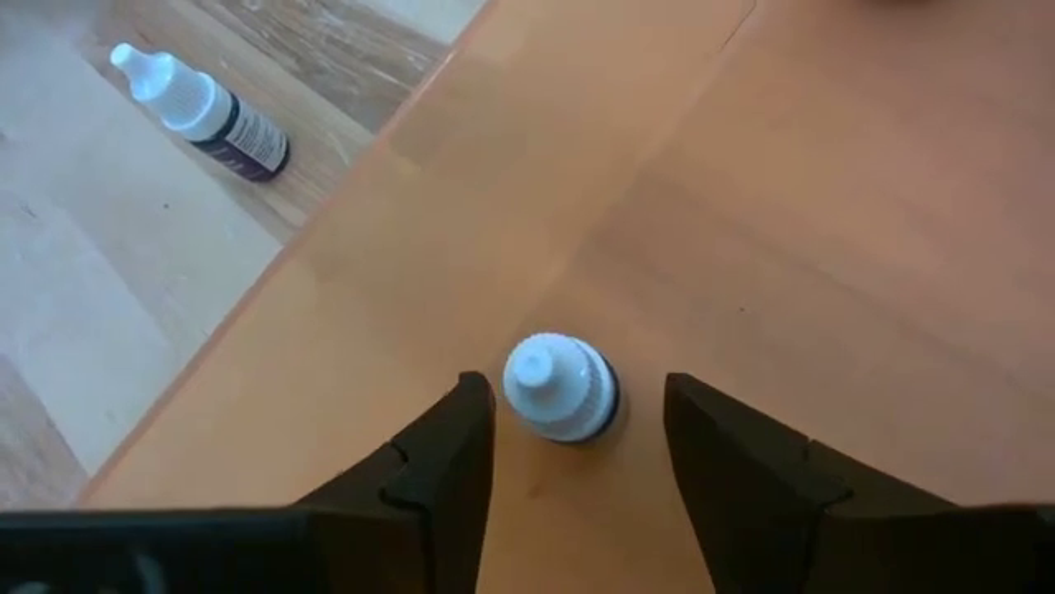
I need the width of the white-capped bottle at (x=200, y=109).
1.7 centimetres.
Quick one: depth of the white-capped bottle at (x=200, y=109)?
13.9 centimetres.
